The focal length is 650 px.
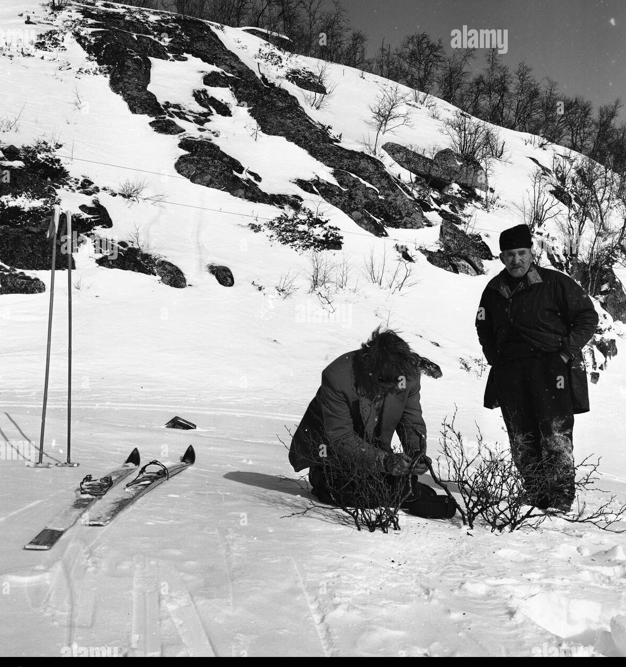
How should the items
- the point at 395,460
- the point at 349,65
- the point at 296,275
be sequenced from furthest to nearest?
the point at 349,65, the point at 296,275, the point at 395,460

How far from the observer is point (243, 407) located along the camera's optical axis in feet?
32.6

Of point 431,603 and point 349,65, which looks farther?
point 349,65

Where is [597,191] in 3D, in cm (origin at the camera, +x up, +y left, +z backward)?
(652, -1304, -2978)

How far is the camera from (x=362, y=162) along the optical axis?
23.9 meters

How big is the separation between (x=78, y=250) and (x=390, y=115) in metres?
17.6

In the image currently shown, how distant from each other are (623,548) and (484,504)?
0.73 m

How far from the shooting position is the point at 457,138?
100 ft

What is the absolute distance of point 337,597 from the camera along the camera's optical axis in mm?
2625

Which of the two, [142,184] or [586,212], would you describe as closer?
[142,184]

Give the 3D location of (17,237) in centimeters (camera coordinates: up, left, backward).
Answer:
(222, 686, -1530)

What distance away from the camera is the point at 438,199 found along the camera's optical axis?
81.5 feet

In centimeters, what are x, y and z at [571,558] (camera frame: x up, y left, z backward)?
(-109, -126, -315)

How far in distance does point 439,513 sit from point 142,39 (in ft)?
89.6

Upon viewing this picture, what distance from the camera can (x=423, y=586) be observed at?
2774 millimetres

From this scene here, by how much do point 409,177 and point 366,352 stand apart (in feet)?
75.3

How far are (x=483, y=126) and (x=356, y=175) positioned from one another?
1231 centimetres

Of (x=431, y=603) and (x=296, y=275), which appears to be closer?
(x=431, y=603)

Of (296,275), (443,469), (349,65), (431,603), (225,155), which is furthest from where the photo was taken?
(349,65)

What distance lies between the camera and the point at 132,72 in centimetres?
2433

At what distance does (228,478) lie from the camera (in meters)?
4.97

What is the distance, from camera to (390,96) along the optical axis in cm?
3294

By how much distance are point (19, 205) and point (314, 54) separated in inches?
1189
